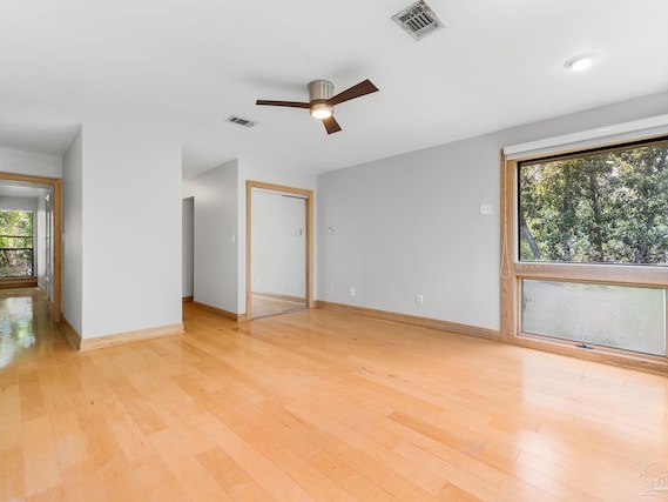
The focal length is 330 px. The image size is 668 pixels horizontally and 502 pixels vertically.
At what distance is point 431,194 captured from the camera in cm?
442

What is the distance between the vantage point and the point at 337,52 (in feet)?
7.35

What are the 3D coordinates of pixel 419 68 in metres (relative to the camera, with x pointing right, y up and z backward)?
(0.64, 1.37, -2.48)

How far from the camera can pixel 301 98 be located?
2.90 metres

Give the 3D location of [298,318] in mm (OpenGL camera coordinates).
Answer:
(-549, -1037, -5066)

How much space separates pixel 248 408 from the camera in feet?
7.38

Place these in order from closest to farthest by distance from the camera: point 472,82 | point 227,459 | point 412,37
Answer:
1. point 227,459
2. point 412,37
3. point 472,82

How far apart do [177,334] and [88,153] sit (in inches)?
88.8

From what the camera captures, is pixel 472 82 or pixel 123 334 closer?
pixel 472 82

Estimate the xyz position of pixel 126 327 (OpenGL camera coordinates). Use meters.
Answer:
(-2.36, -0.87, -3.68)

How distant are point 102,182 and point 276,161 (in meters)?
2.34

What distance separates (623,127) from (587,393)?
2356mm

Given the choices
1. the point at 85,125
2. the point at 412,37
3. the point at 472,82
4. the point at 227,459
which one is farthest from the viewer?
the point at 85,125

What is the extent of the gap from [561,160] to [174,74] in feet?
12.5

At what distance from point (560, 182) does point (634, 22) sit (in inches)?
70.2

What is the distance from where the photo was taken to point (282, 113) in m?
3.27

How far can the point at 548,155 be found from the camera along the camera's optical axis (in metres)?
3.53

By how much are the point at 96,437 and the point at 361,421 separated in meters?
1.56

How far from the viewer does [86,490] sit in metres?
1.47

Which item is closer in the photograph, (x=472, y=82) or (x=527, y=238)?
(x=472, y=82)

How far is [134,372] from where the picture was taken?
2.86m

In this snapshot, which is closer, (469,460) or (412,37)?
(469,460)

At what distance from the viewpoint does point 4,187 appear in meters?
7.02
